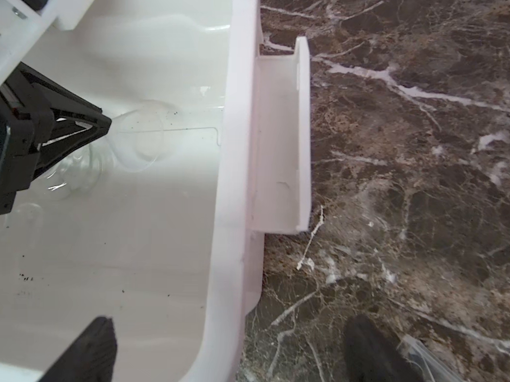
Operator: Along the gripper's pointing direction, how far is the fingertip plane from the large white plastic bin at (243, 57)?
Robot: Around 9.4 centimetres to go.
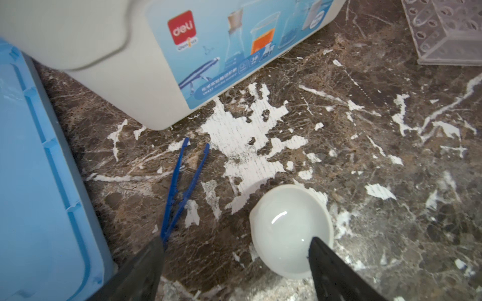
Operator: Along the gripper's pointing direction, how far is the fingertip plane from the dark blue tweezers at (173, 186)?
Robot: Around 7.0 centimetres to go.
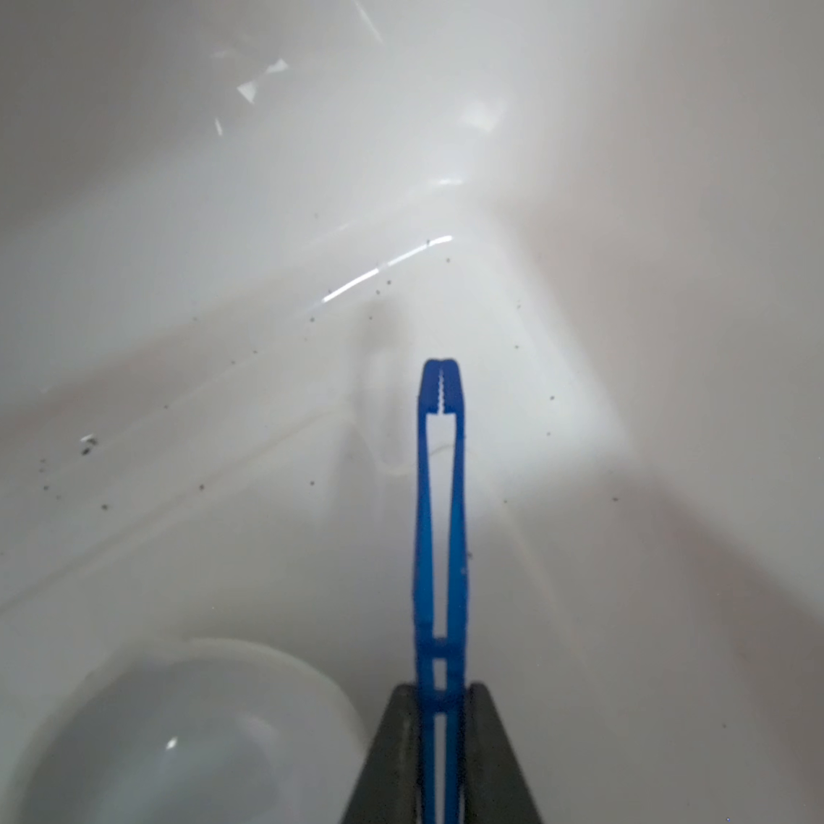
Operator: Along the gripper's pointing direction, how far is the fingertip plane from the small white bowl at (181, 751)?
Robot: Around 0.7 centimetres to go.
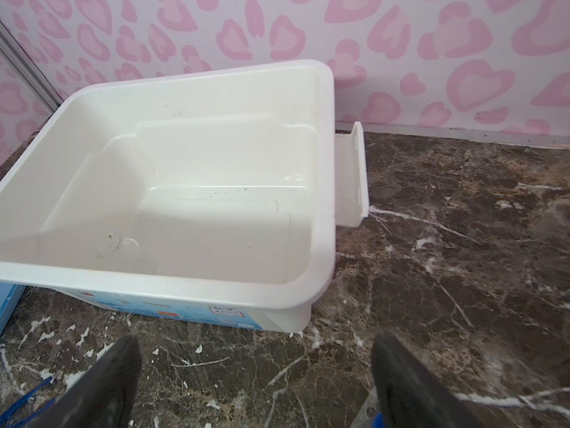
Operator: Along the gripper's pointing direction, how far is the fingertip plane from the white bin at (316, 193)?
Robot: Around 11.4 centimetres to go.
